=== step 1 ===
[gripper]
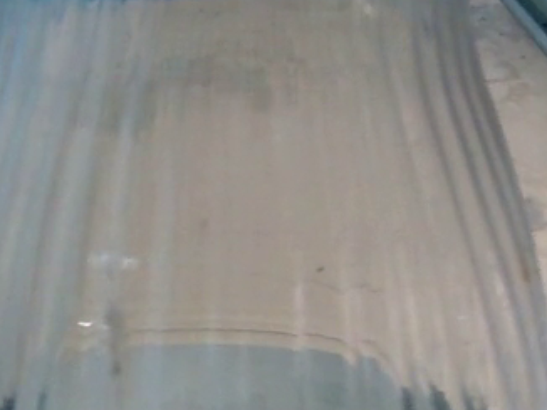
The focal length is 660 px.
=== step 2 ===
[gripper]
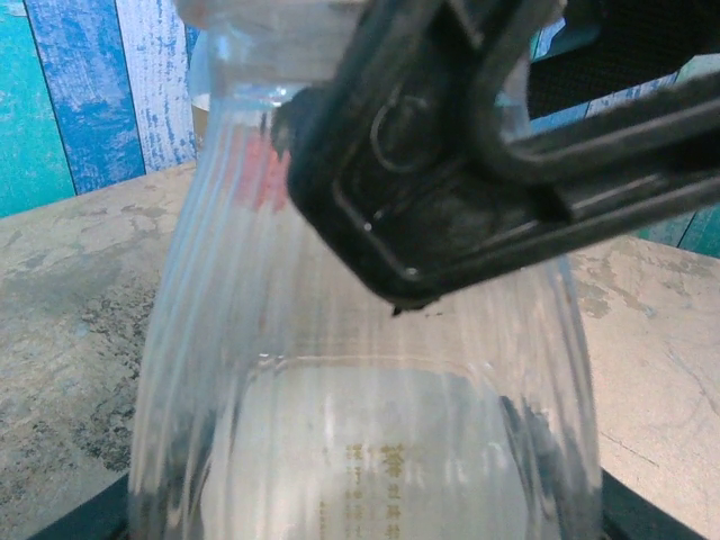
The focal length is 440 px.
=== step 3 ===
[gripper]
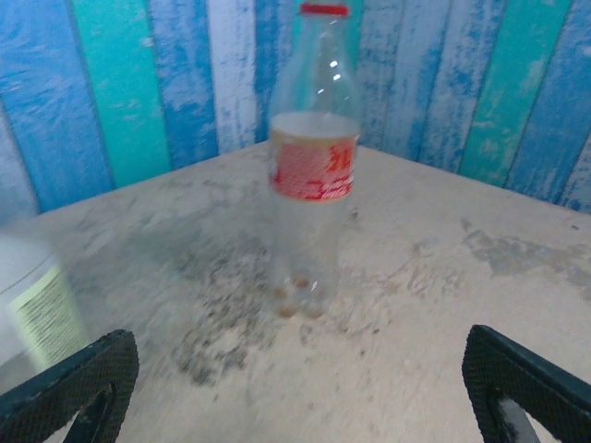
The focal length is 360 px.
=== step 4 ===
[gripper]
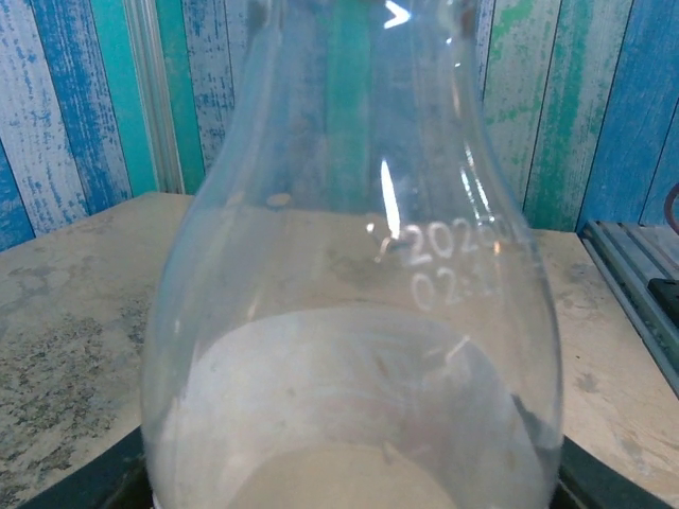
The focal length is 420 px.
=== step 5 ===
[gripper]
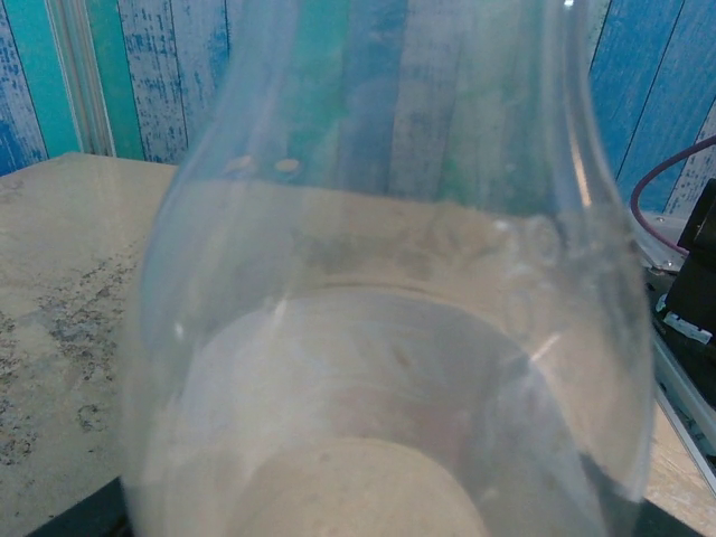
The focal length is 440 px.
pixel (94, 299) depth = 346 mm
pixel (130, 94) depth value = 671 mm
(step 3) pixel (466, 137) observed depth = 630 mm
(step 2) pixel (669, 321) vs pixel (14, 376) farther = pixel (669, 321)
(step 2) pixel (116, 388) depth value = 262 mm
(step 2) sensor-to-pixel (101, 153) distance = 518 mm
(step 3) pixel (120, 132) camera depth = 492 mm
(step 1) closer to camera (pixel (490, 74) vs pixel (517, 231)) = pixel (517, 231)
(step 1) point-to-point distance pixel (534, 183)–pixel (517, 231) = 35 mm
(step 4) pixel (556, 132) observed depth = 588 mm
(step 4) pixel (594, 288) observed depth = 435 mm
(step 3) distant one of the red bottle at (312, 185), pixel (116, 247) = pixel (116, 247)
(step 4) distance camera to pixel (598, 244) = 557 mm
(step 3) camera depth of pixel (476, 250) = 414 mm
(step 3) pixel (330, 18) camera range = 206 mm
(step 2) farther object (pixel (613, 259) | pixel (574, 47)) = pixel (613, 259)
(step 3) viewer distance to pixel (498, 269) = 384 mm
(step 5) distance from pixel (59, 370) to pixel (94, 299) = 82 mm
